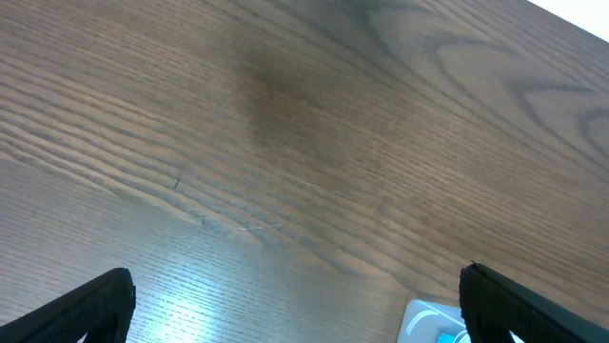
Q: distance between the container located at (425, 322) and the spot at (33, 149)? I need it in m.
I get 0.396 m.
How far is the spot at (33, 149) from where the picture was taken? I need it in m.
0.259 m, roughly.
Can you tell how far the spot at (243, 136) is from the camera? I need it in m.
Roughly 0.290 m.
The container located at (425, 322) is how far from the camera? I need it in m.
Roughly 0.312 m from the viewpoint.
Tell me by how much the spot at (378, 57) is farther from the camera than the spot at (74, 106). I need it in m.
That's about 0.052 m.
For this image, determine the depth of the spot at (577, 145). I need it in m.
0.356 m or so.
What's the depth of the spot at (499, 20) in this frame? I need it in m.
It's 0.345 m away.
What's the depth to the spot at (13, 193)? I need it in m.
I'd say 0.255 m.
